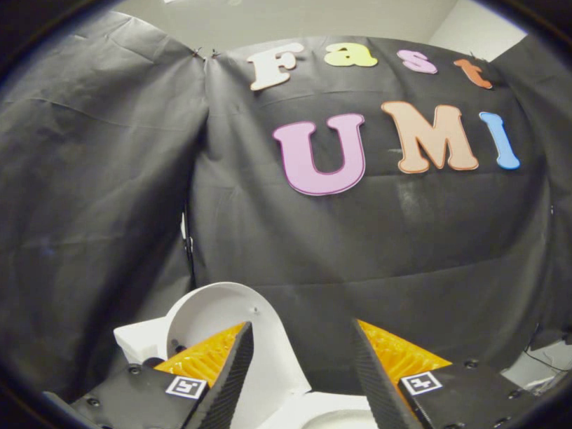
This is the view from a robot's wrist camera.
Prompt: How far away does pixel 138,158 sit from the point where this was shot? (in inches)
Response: 22.6 in from the camera.

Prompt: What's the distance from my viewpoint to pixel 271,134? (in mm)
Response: Depth: 778 mm.

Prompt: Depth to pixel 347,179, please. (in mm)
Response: Pixel 347,179 sits about 689 mm away.

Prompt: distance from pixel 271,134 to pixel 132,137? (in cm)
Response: About 48.2 cm.

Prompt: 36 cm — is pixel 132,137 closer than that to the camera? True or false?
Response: False.

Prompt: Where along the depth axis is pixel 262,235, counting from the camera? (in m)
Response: Looks like 0.726 m.

